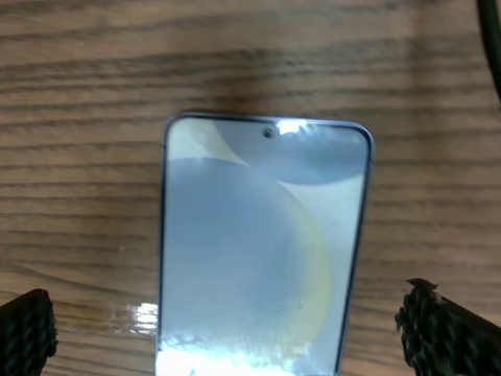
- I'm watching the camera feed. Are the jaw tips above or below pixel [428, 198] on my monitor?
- Below
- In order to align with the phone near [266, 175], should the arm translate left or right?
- Right
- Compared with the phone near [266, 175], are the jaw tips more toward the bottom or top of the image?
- Bottom
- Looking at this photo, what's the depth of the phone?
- 5 in
